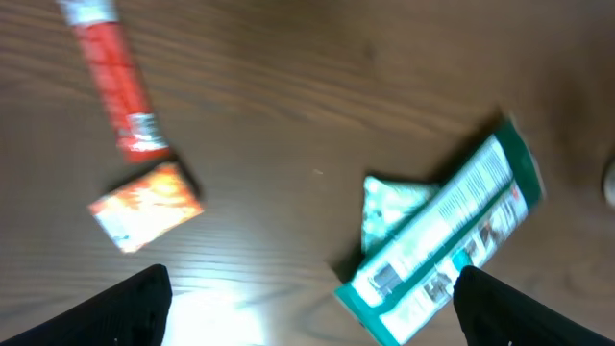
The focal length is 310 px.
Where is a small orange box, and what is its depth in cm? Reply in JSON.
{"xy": [152, 203], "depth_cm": 27.0}
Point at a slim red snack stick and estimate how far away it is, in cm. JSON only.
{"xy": [90, 13], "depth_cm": 26.5}
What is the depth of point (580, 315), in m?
0.475
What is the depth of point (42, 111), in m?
0.268
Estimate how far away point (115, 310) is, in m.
0.072
